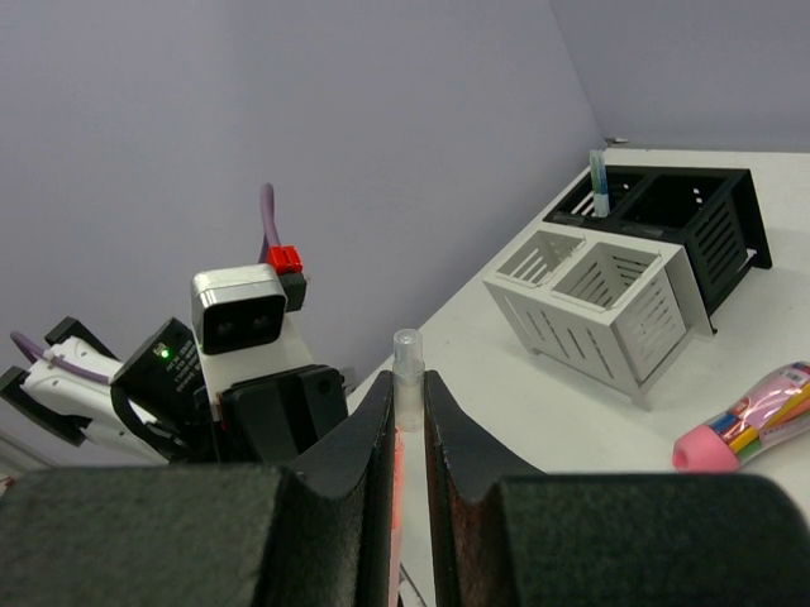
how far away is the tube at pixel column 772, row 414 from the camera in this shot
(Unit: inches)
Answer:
15.3
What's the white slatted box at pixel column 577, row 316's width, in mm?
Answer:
152
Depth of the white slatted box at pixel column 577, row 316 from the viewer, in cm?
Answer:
45.8
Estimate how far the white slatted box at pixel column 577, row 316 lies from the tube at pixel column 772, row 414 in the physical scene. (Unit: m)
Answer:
0.168
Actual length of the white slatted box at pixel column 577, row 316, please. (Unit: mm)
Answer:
212
